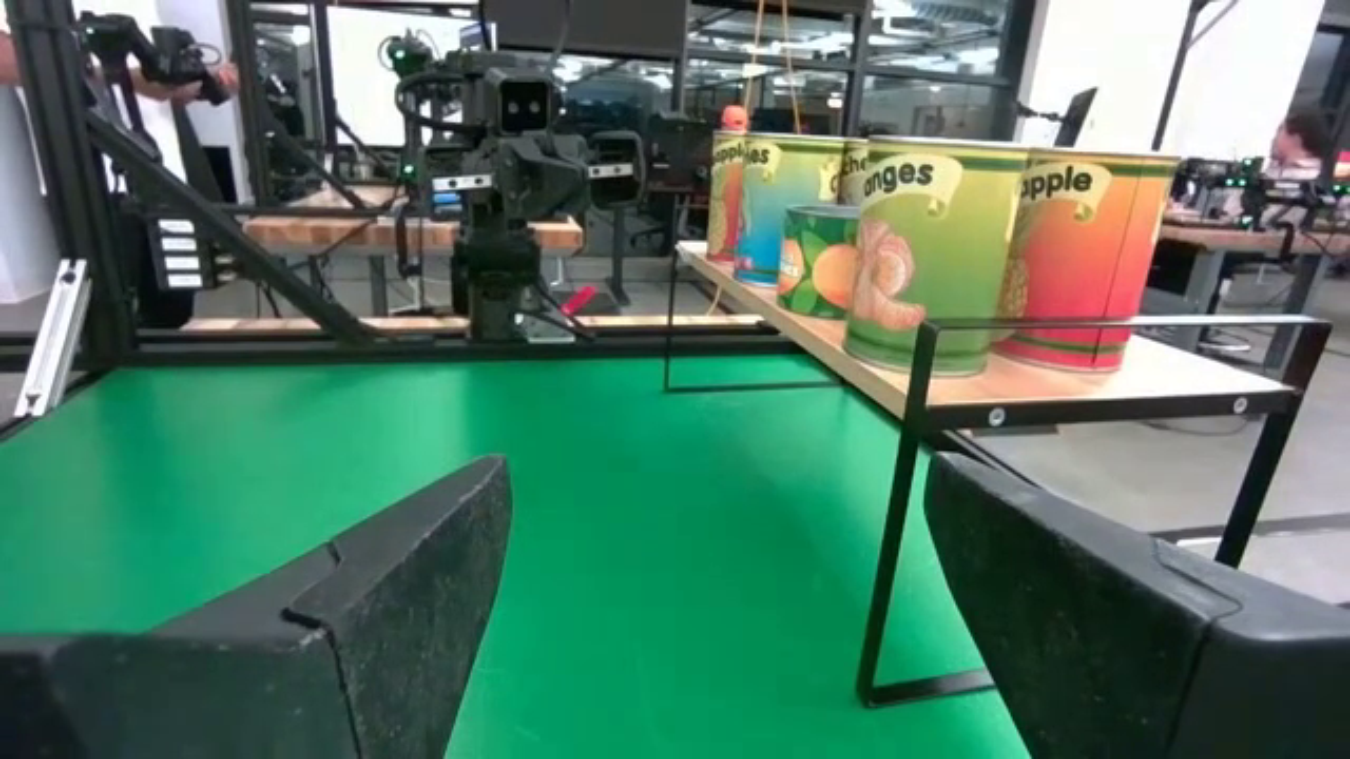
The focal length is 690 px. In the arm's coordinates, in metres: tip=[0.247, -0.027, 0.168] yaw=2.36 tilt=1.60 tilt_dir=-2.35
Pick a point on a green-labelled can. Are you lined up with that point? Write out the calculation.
Green-labelled can: at (846, 180)
Where the gripper would land if lowered straight down: below the picture
Gap right in the picture ~ 0.105 m
Gap up in the picture ~ 0.372 m
Picture right, in the arm's axes = (cos(yaw), sin(yaw)) = (cos(2.36), sin(2.36)) = (-0.710, 0.704)
Picture up, in the arm's axes = (-sin(yaw), cos(yaw)) = (-0.704, -0.710)
Move = gap right * picture right + gap up * picture up = 0.105 * (-0.710, 0.704) + 0.372 * (-0.704, -0.710) = (-0.336, -0.190) m
Target = tip + move = (0.247, -0.027) + (-0.336, -0.190) = (-0.089, -0.217) m
Length of the move = sqrt((-0.336)**2 + (-0.190)**2) = 0.386 m
Lined up (within 0.02 m)? 0.386 >= 0.02, so no
